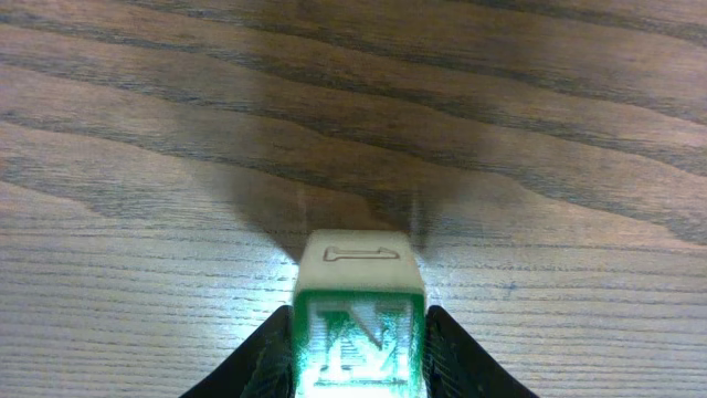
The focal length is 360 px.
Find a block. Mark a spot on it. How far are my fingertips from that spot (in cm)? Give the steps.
Where the fingertips would meet: at (352, 326), depth ≈ 9.5 cm
Block: at (359, 287), depth ≈ 7.9 cm
Ahead = object depth − fingertip depth = 7.9 − 9.5 = -1.6 cm
Right of the fingertips ≈ 0.2 cm
Down from the fingertips ≈ -1.4 cm
Straight-line distance = √(ahead² + right² + down²) = √((-1.6)² + 0.2² + (-1.4)²) = 2.1 cm
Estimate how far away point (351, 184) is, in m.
0.101
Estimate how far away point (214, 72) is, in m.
0.090
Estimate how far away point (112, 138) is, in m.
0.095
